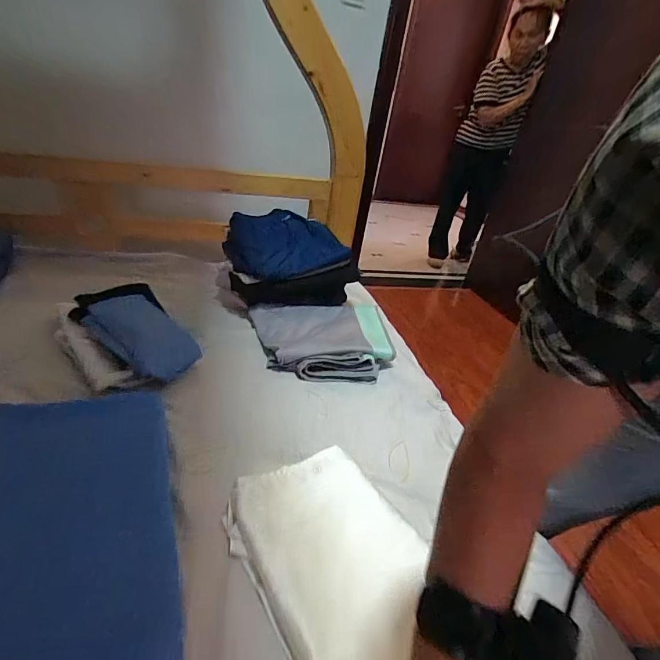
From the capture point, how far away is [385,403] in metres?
0.690

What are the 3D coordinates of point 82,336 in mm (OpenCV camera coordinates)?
(-436, 12, 647)

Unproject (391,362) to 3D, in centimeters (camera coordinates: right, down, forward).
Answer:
(11.9, 6.5, 78.1)

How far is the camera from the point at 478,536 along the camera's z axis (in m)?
0.286

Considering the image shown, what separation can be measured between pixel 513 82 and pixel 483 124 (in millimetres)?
134

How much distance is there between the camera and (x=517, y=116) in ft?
4.583

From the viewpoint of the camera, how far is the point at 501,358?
4.423 ft

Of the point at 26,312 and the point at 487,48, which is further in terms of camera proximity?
the point at 487,48

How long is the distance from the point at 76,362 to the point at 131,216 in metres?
0.428

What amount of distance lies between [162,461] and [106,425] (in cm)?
9.3

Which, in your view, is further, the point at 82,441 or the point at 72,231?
the point at 72,231

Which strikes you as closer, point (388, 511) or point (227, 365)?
point (388, 511)

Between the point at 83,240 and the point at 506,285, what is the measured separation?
1.637 meters

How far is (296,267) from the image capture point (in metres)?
0.839

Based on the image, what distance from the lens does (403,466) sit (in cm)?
57.2

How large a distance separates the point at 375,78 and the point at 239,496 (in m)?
1.108

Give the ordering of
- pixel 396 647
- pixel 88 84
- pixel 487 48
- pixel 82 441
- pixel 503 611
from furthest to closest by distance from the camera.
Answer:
pixel 487 48 → pixel 88 84 → pixel 82 441 → pixel 396 647 → pixel 503 611

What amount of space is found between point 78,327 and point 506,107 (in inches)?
57.07

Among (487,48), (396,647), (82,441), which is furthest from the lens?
(487,48)

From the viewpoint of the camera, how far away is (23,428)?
457 millimetres

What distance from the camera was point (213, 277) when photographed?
92.3cm

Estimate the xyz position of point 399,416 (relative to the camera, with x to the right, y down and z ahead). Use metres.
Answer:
(0.115, 0.147, 0.665)

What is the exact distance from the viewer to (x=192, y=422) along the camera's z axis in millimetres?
590
